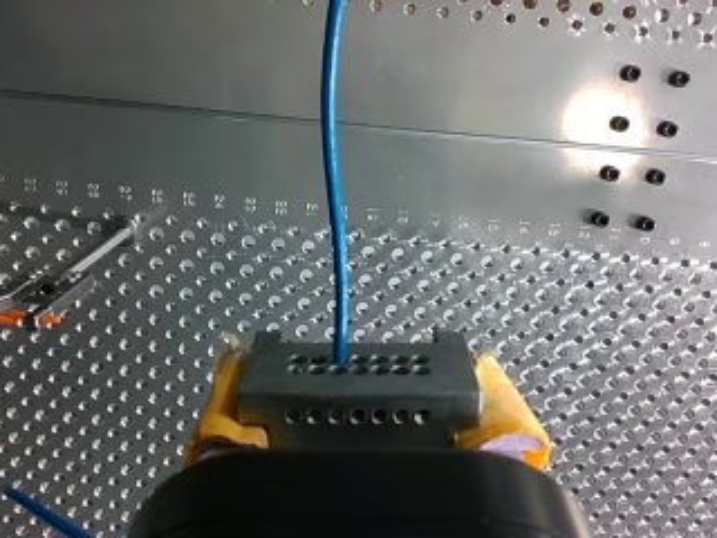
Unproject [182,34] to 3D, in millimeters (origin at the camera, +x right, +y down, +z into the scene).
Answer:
(-105, -140, 407)

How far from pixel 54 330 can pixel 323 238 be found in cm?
19.5

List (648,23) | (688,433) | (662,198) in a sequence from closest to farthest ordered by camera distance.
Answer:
(648,23)
(662,198)
(688,433)

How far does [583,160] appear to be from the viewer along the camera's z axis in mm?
434

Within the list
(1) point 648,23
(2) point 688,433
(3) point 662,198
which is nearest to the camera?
(1) point 648,23

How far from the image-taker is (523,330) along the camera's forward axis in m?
0.467

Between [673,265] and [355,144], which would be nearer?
[355,144]

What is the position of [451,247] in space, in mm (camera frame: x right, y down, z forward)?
(62, -14, 448)

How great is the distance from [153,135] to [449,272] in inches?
8.26

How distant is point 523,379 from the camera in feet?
1.567

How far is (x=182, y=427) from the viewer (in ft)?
1.585

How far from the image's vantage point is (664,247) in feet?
1.481

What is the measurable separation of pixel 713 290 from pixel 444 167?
0.665ft

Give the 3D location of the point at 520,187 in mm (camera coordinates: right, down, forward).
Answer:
(104, -53, 438)

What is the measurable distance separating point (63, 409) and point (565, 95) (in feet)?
1.308

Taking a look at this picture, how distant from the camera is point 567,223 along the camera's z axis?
0.445m

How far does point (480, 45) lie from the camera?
413 millimetres

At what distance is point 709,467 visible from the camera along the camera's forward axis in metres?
0.501

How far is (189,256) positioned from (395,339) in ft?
0.495

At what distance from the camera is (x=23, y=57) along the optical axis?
0.408m

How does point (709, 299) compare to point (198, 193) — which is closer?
point (198, 193)

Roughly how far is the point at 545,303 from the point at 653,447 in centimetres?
14.2
